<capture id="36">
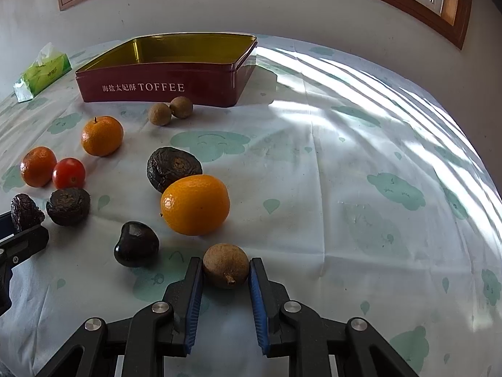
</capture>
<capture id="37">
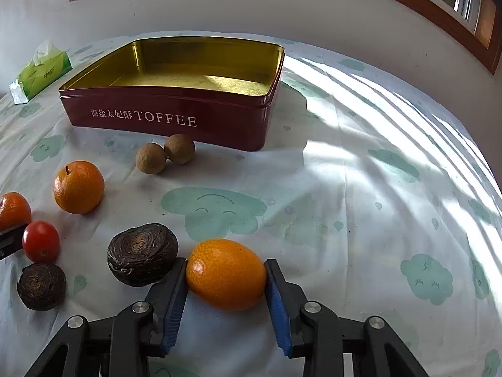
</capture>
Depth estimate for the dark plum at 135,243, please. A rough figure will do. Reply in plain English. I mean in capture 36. 5in, roughly.
